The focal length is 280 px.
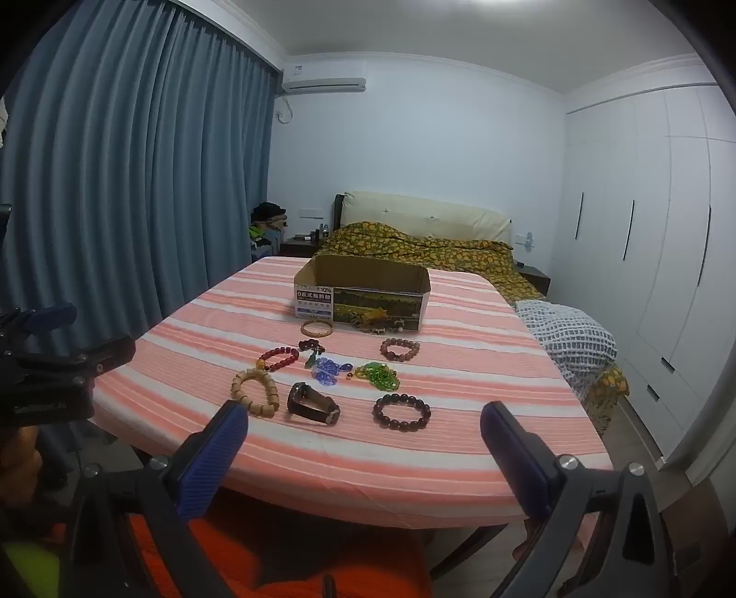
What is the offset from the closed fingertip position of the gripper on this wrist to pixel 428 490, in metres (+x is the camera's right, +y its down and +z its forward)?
(0.073, 0.155, 0.138)

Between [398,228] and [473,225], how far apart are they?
2.417 feet

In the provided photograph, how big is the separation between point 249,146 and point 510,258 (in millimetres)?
2685

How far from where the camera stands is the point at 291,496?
0.892 feet

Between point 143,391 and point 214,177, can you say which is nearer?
point 143,391

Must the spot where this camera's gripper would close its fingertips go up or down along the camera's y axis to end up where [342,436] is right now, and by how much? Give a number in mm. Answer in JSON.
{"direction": "down", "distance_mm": 113}

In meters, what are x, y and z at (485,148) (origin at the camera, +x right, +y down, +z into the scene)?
(1.224, -1.687, 2.256)

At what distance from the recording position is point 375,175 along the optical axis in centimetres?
254.5

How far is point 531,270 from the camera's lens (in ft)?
8.394

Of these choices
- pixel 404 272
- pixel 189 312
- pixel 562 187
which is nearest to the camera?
pixel 189 312

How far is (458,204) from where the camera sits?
245.6 cm

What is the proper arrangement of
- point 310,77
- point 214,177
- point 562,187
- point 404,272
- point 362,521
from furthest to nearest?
point 562,187 > point 310,77 > point 214,177 > point 404,272 > point 362,521

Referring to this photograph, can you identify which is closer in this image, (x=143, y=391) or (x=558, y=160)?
(x=143, y=391)

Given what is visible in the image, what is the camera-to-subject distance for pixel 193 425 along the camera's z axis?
0.313 meters

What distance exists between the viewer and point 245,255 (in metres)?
2.209

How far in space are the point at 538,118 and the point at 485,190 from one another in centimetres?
112.9

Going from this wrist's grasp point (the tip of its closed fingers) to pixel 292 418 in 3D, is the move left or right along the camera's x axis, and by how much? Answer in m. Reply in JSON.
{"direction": "left", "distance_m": 0.095}

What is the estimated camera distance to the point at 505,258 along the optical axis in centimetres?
233.2

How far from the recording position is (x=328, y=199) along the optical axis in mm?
2719

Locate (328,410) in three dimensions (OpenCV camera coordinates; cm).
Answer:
(-4.6, 12.5, 36.9)

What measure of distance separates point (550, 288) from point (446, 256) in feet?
4.537

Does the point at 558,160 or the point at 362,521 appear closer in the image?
the point at 362,521

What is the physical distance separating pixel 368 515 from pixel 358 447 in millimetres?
88

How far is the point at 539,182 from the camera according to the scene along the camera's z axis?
2.304 meters

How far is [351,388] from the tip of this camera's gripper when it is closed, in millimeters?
306

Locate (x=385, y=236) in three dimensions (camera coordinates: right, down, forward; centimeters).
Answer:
(19.7, -71.8, 240.6)

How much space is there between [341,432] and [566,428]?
1.152 ft
